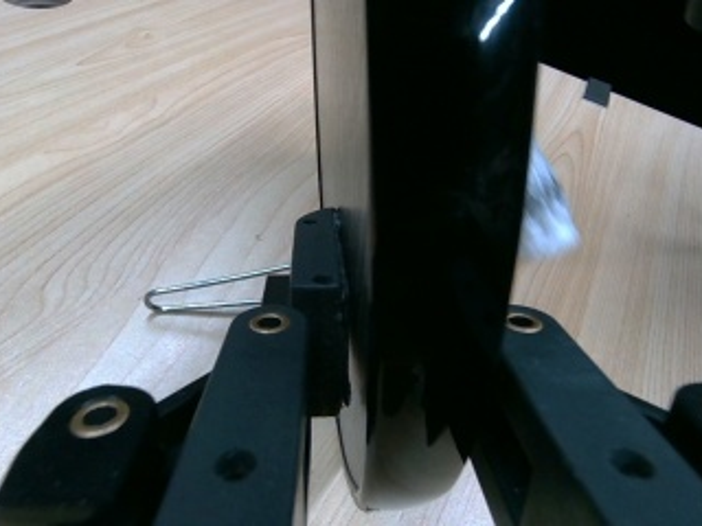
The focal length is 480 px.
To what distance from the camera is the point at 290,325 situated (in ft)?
0.253

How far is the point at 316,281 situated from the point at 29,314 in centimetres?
15.2

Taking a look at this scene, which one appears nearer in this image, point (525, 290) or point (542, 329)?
point (542, 329)

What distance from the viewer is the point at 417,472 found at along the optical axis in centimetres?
7.3

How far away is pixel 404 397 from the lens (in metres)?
0.065

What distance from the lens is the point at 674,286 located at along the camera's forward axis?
0.266 m

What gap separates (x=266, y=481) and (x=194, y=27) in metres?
0.391

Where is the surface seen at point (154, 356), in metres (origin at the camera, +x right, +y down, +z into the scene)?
(-0.075, 0.036, 0.178)

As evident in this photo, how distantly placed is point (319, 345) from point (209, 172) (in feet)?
0.637

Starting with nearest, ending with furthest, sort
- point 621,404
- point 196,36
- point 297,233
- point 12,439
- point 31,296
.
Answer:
point 621,404 → point 297,233 → point 12,439 → point 31,296 → point 196,36

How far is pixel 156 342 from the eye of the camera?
182mm

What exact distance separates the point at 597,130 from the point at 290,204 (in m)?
0.264

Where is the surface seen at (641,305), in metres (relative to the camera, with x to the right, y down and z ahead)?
(0.150, 0.022, 0.250)

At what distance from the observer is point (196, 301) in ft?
0.650

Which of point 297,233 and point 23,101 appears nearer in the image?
point 297,233

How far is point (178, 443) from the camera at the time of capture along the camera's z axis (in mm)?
68

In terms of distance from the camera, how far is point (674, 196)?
0.329 m

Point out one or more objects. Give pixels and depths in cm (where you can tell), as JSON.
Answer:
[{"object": "thin metal wire clip", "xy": [207, 294]}, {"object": "tray", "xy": [439, 220], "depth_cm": 5.3}]
